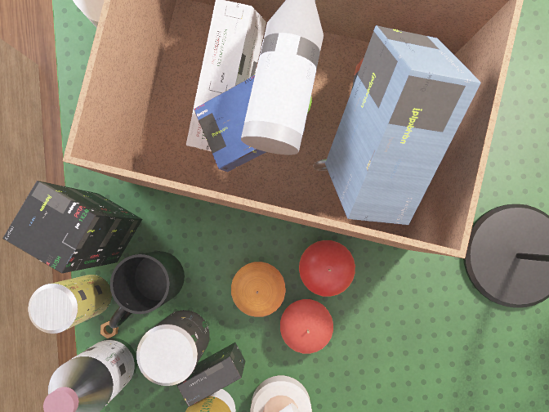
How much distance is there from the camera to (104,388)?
59.9 centimetres

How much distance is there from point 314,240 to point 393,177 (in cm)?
23.9

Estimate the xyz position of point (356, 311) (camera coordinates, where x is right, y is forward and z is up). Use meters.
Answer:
(0.107, 0.729, -0.137)

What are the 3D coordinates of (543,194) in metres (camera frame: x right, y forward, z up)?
(0.352, 0.735, 0.016)

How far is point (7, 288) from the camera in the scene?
4.239 ft

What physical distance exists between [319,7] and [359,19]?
49mm

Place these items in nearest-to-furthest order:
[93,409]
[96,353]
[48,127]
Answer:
[93,409], [96,353], [48,127]

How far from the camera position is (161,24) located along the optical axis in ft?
2.308

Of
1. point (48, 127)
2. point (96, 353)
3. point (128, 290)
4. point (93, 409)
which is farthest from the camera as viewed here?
point (48, 127)

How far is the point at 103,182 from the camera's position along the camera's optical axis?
0.738m

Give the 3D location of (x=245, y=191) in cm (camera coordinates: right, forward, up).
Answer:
(-3.8, 73.4, 1.9)

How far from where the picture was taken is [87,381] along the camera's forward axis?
0.584 meters

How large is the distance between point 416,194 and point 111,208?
350mm

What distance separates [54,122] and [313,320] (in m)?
1.178

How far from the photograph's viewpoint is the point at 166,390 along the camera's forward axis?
72.6 centimetres

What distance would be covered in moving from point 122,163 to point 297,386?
1.141 feet

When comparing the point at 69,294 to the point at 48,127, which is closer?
the point at 69,294

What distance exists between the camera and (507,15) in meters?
0.539

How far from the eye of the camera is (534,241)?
714mm

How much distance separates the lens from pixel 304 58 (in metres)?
0.532

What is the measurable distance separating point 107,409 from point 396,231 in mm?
439

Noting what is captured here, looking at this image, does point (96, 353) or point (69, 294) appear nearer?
point (69, 294)

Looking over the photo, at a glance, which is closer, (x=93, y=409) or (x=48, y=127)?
(x=93, y=409)
